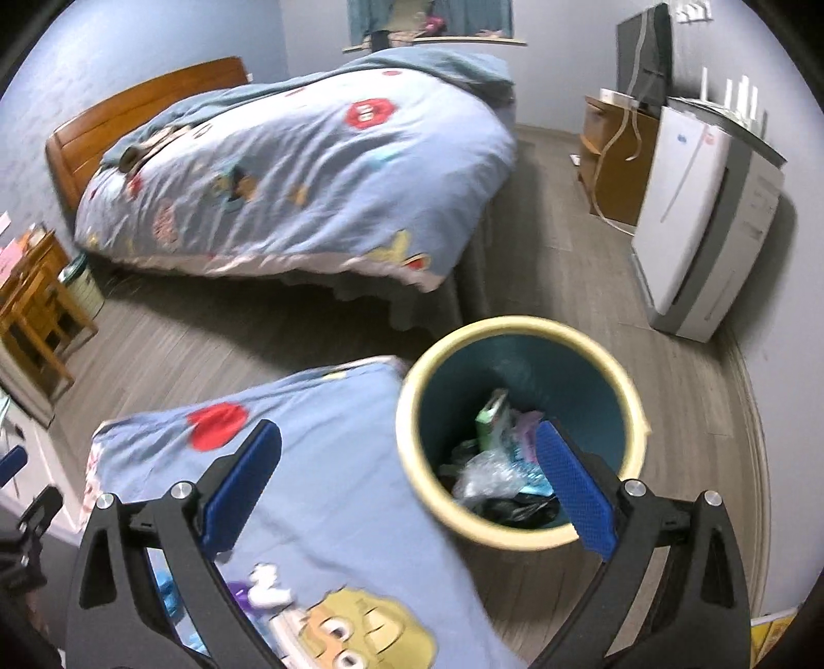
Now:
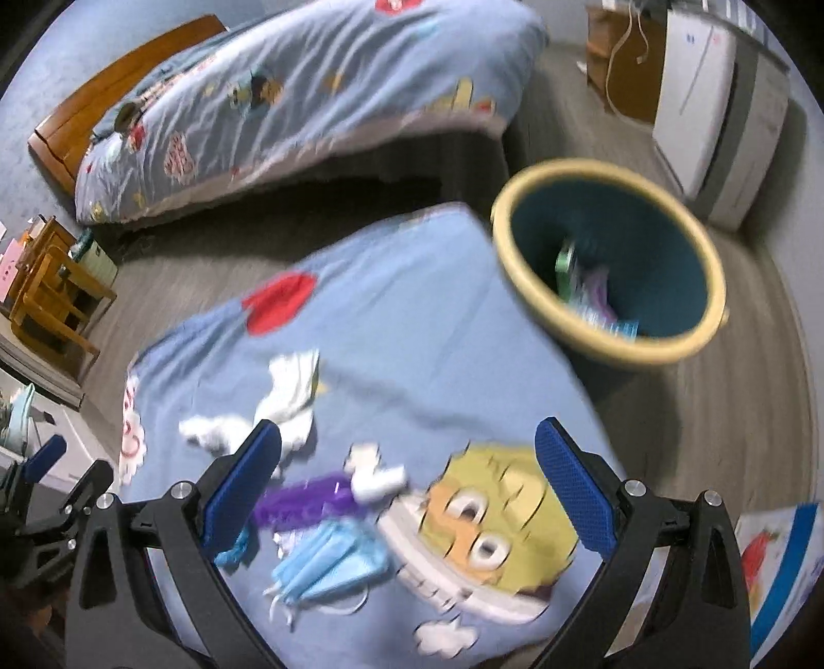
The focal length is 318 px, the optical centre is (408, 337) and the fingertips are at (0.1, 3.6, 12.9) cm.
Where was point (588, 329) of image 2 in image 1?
[460, 519]
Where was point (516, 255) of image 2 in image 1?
[411, 435]
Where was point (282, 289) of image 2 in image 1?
[221, 414]
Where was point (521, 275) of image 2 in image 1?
[410, 458]
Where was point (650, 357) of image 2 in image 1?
[539, 543]
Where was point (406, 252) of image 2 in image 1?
[326, 404]
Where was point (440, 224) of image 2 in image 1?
[361, 381]
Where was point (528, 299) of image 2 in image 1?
[411, 484]
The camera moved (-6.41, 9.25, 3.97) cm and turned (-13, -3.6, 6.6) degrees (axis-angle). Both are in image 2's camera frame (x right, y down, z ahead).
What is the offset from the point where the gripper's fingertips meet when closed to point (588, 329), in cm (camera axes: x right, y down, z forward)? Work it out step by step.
In image 1: (460, 519)
Lens distortion: too large to triangulate
Estimated depth ≈ 21.1 cm
Right of the camera ≈ 13.6 cm
Down from the camera ≈ -0.6 cm
Offset = (right, down, depth) − fingertips = (13.6, -0.6, 21.1) − (0.1, 3.6, 12.9) = (13.5, -4.2, 8.2) cm
Would the fingertips close on that exact spot? no
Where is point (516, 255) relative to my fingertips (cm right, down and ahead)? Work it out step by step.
In image 1: (411, 435)
Lens distortion: too large to triangulate
Estimated depth ≈ 25.6 cm
Right of the camera ≈ 9.3 cm
Down from the camera ≈ -7.1 cm
Offset = (right, down, depth) − fingertips = (9.3, -7.1, 25.6) − (0.1, 3.6, 12.9) = (9.2, -10.7, 12.7) cm
Would the fingertips close on that exact spot? no
